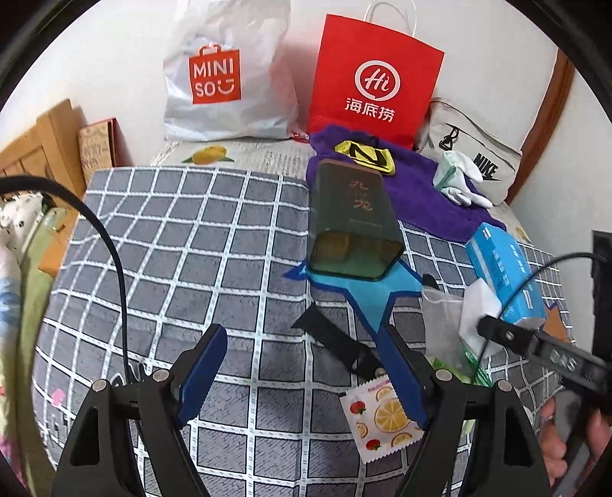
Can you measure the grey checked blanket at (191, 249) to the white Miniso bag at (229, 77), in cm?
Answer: ~26.5 centimetres.
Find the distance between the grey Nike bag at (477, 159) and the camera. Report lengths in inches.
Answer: ~14.9 inches.
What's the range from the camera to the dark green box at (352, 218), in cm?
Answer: ~19.2 centimetres.
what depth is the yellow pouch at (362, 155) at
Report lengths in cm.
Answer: ~36.4 centimetres.
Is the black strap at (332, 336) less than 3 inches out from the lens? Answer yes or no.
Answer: No.
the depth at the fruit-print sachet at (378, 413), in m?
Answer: ~0.147 metres.
